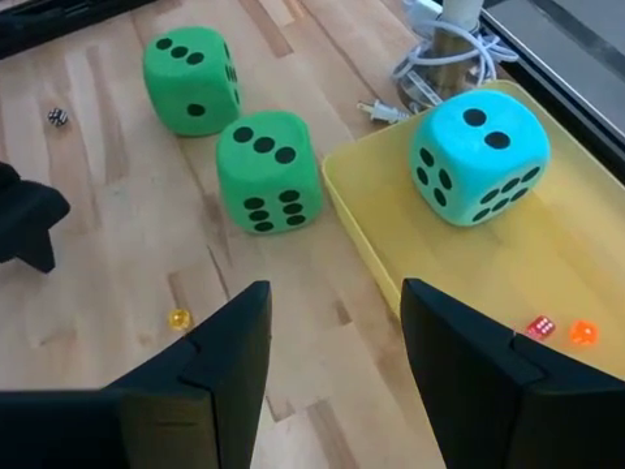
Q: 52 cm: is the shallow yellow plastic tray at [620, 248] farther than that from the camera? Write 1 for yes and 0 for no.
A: 0
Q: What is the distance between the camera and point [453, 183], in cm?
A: Approximately 32.9 cm
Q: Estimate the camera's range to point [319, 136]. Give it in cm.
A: Approximately 44.1 cm
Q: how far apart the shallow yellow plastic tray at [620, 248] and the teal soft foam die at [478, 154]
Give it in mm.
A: Approximately 141 mm
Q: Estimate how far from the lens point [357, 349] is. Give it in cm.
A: Approximately 34.0 cm
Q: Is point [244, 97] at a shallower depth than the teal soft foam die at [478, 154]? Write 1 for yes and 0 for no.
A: 0
